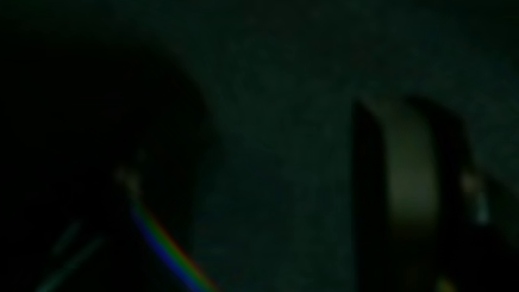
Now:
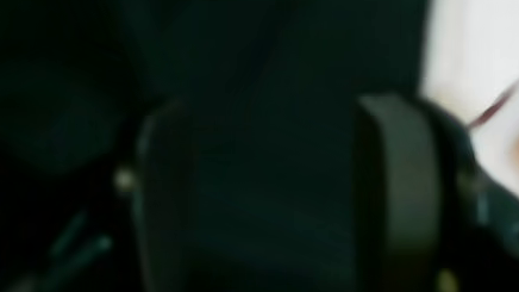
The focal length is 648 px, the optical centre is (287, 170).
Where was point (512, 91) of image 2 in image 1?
out of view
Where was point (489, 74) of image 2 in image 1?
out of view
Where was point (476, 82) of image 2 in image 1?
out of view
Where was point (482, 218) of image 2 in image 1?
on the gripper
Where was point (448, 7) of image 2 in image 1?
out of view
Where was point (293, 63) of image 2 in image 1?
out of view
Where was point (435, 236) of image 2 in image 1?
on the gripper
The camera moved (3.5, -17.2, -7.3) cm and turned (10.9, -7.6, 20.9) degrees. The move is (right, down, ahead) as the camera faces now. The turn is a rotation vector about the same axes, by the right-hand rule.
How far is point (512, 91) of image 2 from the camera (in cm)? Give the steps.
In image 1: out of view, so can't triangulate
Depth by eye ~ 26.9 cm
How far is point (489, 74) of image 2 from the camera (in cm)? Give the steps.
In image 1: out of view, so can't triangulate
Depth by eye ~ 27.1 cm
